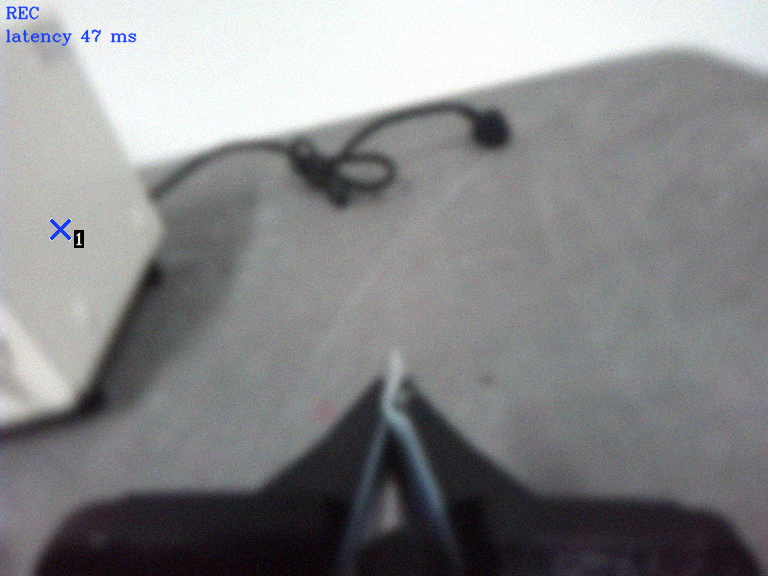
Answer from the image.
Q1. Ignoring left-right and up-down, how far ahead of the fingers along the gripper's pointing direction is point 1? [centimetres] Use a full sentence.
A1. Along where the gripper points, the separation between its tips and point 1 is 19.4cm.

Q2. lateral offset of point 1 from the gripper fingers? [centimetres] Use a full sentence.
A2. To line the gripper up with point 1, it needs to move 19.4cm to the left.

